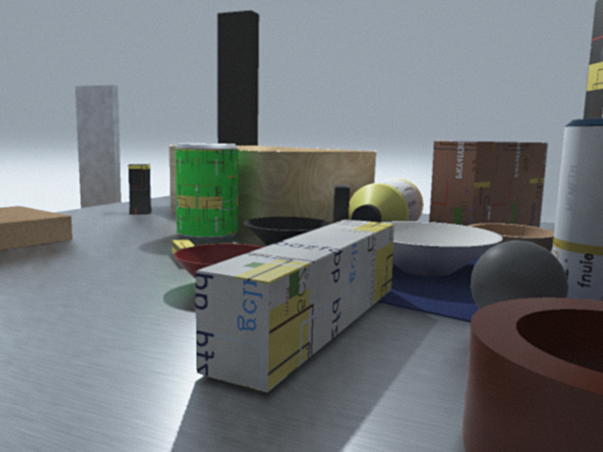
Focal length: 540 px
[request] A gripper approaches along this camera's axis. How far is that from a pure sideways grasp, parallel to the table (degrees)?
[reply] 9
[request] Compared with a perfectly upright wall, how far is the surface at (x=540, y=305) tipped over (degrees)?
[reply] 89
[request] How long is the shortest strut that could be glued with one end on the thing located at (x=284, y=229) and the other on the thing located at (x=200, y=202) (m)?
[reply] 0.03
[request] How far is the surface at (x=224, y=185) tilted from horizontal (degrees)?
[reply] 90
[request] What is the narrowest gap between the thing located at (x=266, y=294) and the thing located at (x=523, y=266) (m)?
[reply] 0.07
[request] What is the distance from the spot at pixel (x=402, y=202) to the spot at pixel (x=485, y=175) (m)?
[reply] 0.11
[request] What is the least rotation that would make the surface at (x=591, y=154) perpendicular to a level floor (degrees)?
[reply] 0
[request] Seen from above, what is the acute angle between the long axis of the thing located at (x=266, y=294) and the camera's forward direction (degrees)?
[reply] 26
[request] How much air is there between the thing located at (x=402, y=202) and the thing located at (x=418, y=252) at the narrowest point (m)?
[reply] 0.02
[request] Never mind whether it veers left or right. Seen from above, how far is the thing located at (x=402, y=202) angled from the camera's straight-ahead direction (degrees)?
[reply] 23
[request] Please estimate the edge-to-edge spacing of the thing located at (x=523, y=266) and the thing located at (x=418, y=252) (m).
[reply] 0.06
